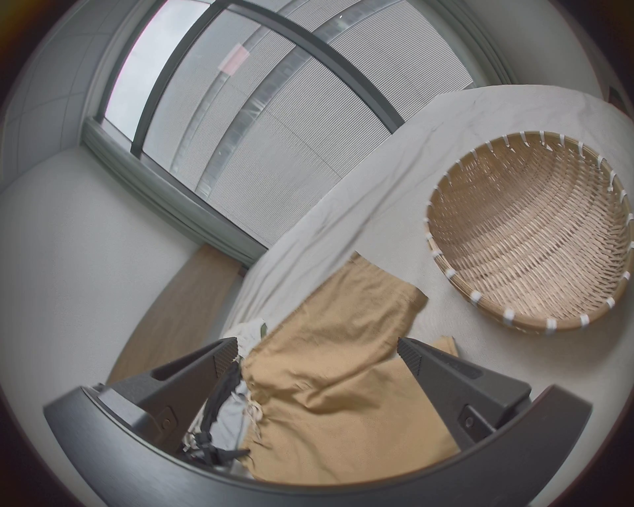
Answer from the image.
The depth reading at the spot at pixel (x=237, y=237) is 132.0 cm.
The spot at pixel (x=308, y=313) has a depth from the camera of 41.9 cm.
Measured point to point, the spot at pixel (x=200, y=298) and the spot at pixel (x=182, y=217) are 67.8 cm apart.
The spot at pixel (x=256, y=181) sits 117.7 cm from the camera.
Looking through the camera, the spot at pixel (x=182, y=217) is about 115.3 cm away.
